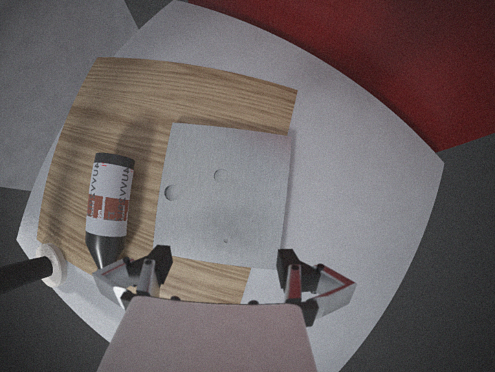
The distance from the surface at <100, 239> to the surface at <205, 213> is 16.0 cm.
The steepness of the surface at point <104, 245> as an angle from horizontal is 33 degrees.
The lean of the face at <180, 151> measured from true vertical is 90 degrees.
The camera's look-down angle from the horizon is 83 degrees.
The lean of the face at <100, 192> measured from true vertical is 82 degrees.
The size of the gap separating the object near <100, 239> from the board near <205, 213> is 4.5 cm.
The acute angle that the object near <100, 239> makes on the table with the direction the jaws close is 85 degrees.
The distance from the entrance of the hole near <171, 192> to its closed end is 1.0 cm.
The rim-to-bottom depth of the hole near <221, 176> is 0.8 cm.
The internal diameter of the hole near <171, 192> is 2.4 cm.
